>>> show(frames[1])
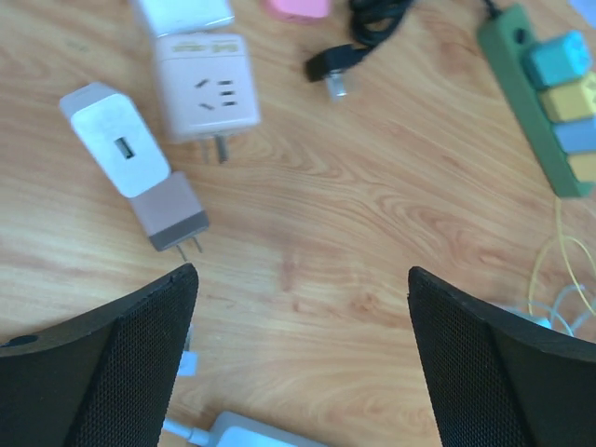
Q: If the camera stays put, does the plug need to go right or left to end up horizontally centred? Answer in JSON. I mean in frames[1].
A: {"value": "right"}
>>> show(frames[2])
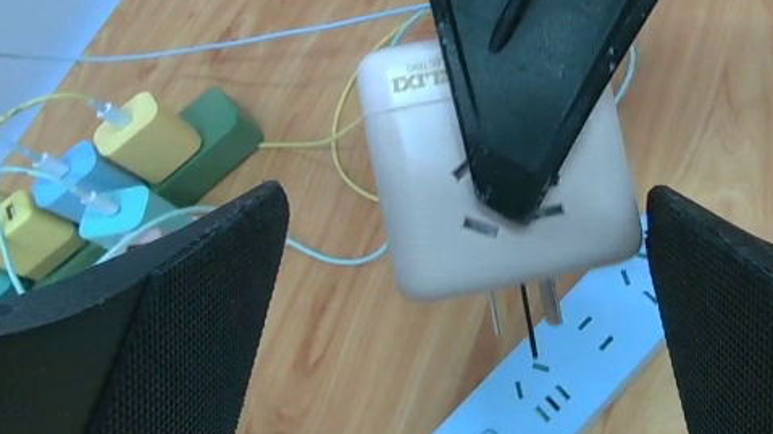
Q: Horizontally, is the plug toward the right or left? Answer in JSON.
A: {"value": "left"}
